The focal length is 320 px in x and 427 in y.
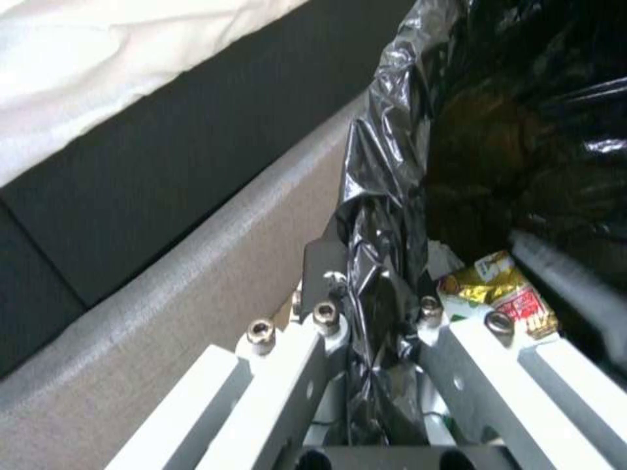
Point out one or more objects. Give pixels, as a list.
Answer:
- yellow wrapper (487, 284)

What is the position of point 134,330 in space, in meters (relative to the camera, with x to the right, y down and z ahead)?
(-0.198, 0.078, 0.358)

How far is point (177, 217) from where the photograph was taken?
0.380 m

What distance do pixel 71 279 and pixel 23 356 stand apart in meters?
0.076

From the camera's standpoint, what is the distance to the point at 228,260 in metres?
0.411

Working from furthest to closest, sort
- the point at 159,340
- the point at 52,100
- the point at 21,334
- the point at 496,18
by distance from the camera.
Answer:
the point at 159,340 > the point at 21,334 > the point at 52,100 > the point at 496,18

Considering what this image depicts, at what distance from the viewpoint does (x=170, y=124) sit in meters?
0.333

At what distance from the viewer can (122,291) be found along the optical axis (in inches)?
14.29

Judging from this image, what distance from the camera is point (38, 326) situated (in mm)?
323

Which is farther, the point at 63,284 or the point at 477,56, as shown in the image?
the point at 63,284

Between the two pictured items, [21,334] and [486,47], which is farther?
[21,334]

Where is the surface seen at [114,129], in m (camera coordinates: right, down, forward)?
(-0.186, -0.077, 0.300)

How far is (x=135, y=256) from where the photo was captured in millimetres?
362

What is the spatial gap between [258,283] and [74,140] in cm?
25.6

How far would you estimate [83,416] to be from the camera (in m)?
0.366

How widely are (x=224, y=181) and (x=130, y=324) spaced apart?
16.4 cm

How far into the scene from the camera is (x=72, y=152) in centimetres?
28.5

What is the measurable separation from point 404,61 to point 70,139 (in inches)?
11.02
